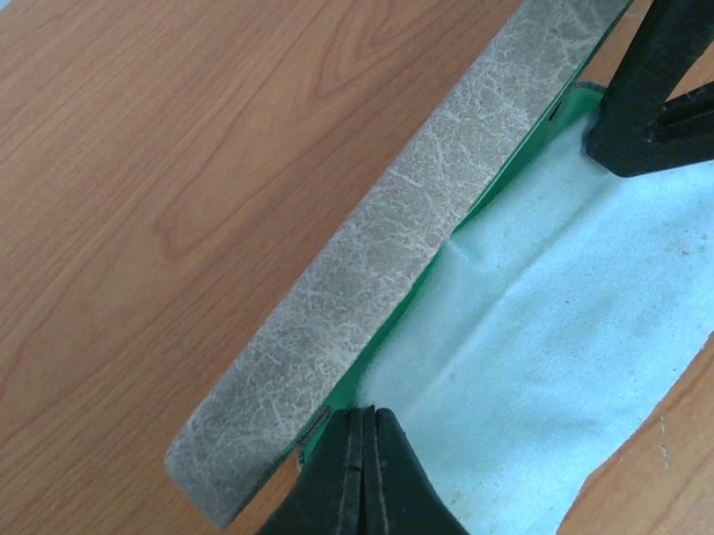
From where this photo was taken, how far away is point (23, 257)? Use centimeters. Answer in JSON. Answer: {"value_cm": 20}
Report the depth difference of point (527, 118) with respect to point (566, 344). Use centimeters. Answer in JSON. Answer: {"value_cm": -4}
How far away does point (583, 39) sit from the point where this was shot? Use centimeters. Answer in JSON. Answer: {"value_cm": 9}
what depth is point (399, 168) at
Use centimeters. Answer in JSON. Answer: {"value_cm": 8}
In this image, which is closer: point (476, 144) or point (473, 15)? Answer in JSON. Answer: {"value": "point (476, 144)"}
